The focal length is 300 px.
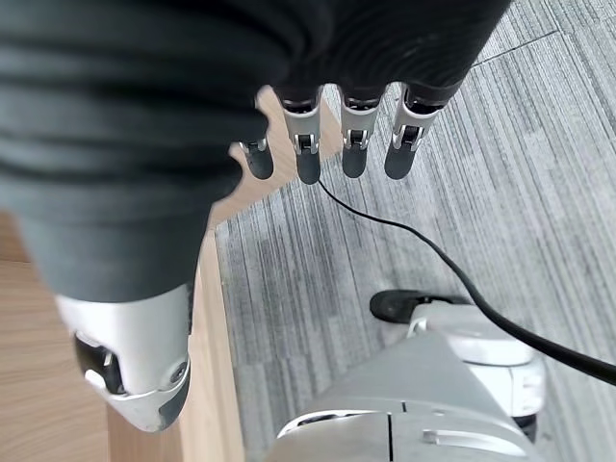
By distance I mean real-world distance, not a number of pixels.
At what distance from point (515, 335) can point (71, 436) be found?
2.804 feet

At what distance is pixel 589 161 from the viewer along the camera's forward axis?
521 millimetres

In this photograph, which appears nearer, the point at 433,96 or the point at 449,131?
the point at 433,96

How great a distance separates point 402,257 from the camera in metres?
0.615

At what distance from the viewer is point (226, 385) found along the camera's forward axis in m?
0.696

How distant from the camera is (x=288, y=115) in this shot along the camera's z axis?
0.389 ft

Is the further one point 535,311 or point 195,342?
point 195,342

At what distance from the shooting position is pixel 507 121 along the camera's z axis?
0.579 m

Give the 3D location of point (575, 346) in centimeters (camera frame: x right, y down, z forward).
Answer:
(45.8, 16.4, 49.0)

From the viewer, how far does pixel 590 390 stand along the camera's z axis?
0.473 m

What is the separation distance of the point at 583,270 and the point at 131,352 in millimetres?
674

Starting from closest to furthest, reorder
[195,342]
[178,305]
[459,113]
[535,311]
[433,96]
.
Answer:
[178,305] < [433,96] < [535,311] < [459,113] < [195,342]

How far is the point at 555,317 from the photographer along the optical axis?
19.92 inches

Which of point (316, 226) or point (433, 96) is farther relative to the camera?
point (316, 226)

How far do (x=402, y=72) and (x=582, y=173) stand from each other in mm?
658

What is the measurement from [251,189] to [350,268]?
274 mm

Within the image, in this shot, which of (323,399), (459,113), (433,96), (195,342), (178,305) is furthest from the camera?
(195,342)

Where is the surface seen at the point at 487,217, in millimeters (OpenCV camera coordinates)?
(362, -52, 568)

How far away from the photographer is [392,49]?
2.52 inches

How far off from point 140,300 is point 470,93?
0.744 metres

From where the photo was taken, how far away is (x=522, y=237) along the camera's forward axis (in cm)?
54.2

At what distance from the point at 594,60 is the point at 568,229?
1.049 feet

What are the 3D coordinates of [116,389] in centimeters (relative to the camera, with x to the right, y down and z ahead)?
(-4.7, 3.8, 8.1)
